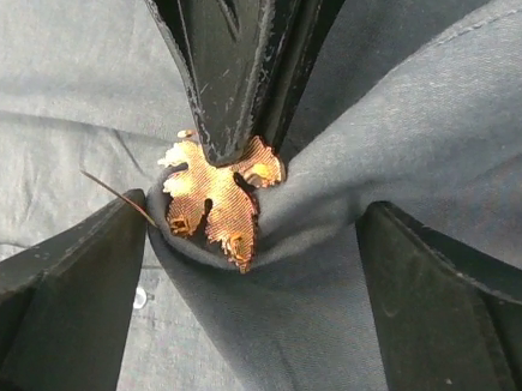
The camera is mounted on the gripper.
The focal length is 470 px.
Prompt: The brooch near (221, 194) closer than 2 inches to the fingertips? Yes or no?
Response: Yes

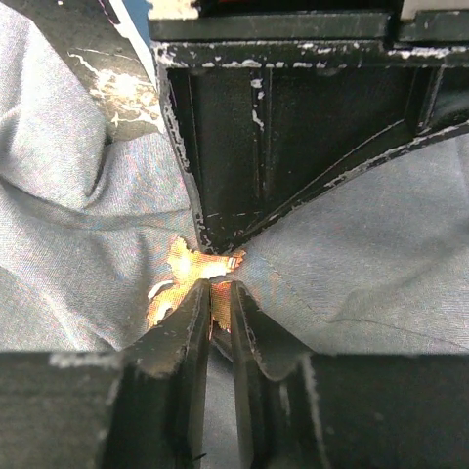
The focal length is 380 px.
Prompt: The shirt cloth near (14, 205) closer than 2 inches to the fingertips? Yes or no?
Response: No

